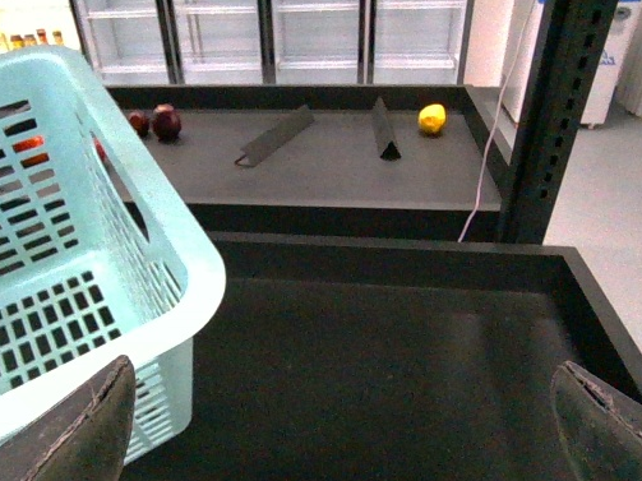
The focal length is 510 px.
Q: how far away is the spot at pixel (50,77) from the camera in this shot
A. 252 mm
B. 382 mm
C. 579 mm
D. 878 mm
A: B
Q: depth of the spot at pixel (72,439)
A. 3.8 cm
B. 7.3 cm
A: B
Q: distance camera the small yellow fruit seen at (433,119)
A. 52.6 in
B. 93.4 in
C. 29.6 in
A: A
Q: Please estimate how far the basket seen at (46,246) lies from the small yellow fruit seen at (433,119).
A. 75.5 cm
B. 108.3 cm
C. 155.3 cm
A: B
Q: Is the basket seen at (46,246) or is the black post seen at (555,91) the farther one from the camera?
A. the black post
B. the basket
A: A
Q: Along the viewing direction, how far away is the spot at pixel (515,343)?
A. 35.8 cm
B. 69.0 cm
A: B
